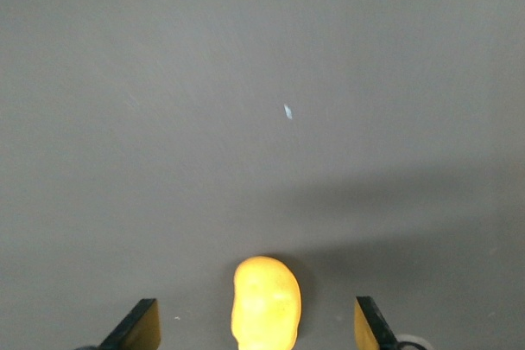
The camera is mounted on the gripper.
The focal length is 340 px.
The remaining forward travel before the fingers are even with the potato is 10 cm.
